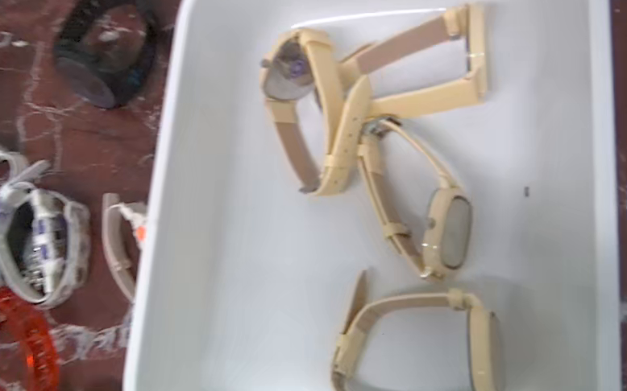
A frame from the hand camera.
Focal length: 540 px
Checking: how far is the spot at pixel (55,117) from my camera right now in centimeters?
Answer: roughly 32.8 centimeters
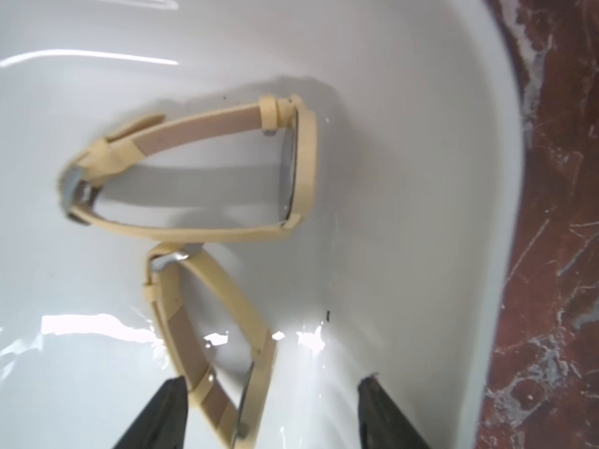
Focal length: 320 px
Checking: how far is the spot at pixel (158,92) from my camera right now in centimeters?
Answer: roughly 10.1 centimeters
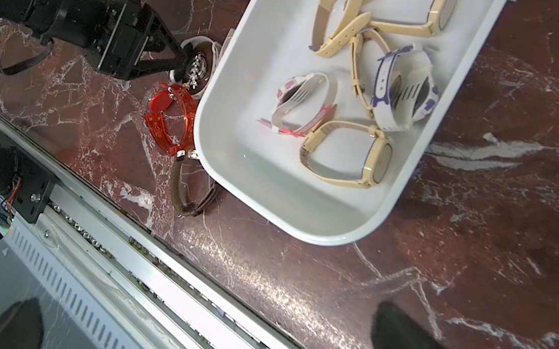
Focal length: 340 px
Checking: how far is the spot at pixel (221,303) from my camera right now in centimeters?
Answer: roughly 33.6 centimeters
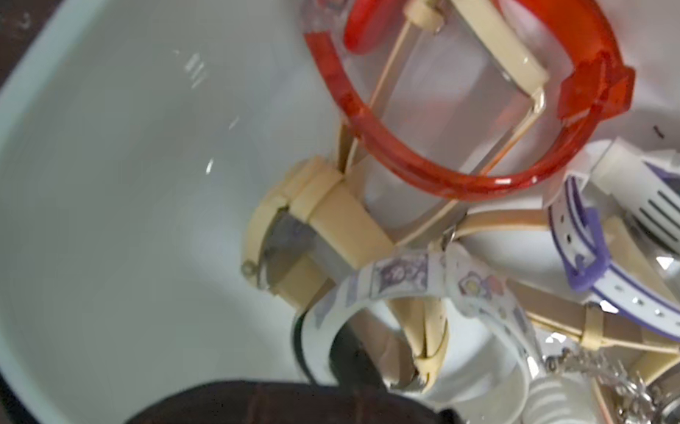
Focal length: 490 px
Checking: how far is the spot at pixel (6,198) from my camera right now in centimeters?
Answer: roughly 12.3 centimeters
